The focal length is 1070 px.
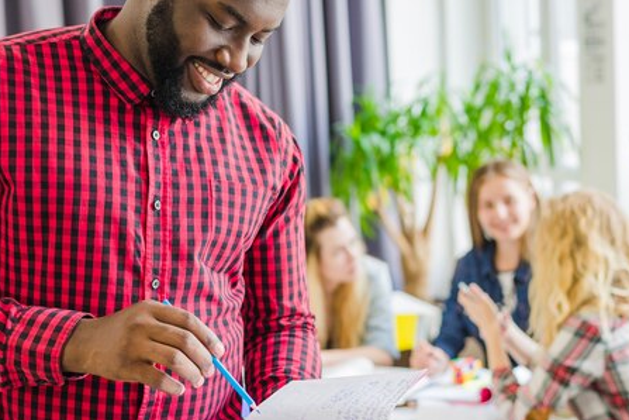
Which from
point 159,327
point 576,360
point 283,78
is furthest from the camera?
point 283,78

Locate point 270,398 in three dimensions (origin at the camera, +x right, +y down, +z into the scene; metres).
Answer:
(-0.05, 0.22, 1.25)

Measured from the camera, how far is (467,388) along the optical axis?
304 centimetres

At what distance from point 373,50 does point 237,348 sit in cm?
466

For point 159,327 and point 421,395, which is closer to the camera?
point 159,327

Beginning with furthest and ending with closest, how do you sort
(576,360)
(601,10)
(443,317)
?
(601,10), (443,317), (576,360)

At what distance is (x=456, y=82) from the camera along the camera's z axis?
243 inches

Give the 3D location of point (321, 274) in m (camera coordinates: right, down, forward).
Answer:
(0.02, 0.22, 3.65)

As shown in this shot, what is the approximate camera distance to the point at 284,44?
5.63 metres

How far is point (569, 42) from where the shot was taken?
5.25 m

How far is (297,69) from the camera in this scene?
5684 mm

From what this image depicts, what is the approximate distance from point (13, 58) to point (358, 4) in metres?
4.70

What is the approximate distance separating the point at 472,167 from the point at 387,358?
1.83 metres

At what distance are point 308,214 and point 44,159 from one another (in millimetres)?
2530

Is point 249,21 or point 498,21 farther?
point 498,21

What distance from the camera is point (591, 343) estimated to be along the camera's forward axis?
100 inches

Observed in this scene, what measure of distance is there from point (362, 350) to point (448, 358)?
11.7 inches

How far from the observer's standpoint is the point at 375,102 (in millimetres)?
5719

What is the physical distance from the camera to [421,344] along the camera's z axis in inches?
127

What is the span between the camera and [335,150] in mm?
5841

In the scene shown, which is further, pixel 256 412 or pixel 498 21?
pixel 498 21

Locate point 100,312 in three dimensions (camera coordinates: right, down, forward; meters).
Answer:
(-0.24, 0.12, 1.23)

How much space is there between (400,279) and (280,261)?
4580 mm
